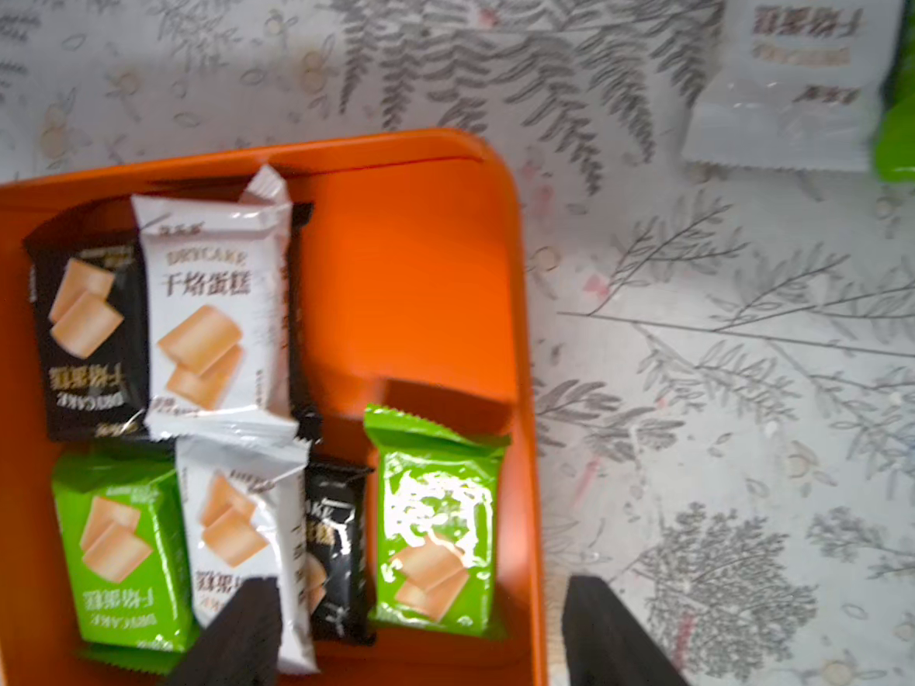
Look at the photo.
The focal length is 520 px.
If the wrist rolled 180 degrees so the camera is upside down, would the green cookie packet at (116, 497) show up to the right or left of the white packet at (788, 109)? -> right
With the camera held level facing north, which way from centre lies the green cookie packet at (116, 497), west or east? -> west
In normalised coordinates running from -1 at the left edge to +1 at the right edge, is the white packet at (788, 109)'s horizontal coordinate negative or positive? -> positive
